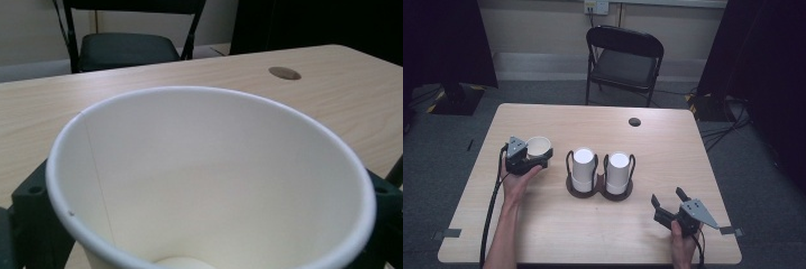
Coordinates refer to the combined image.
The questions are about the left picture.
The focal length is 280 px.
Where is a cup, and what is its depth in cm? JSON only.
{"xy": [212, 189], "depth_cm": 10.4}
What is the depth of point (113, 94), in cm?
33.3
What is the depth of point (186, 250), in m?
0.125
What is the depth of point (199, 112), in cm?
9.7
